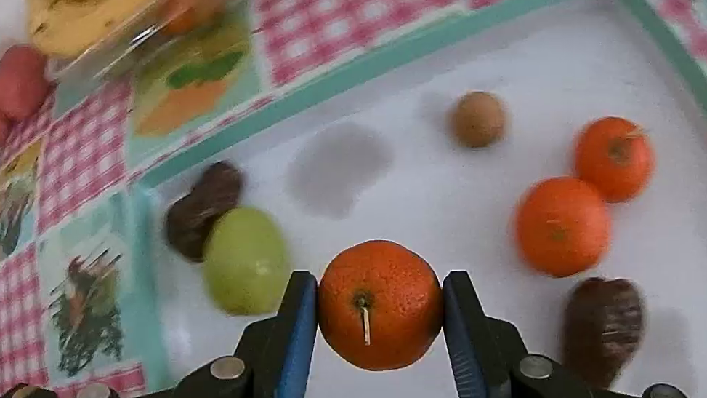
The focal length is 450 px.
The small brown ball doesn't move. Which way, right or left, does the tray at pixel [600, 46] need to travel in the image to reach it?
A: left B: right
A
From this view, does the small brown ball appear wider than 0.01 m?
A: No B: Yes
B
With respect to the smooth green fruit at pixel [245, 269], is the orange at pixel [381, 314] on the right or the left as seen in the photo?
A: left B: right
B
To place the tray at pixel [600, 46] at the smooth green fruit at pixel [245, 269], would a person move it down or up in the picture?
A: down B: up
A
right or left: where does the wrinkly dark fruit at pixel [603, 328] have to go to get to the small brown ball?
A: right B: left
B
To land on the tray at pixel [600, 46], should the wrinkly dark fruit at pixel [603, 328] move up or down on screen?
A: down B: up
B
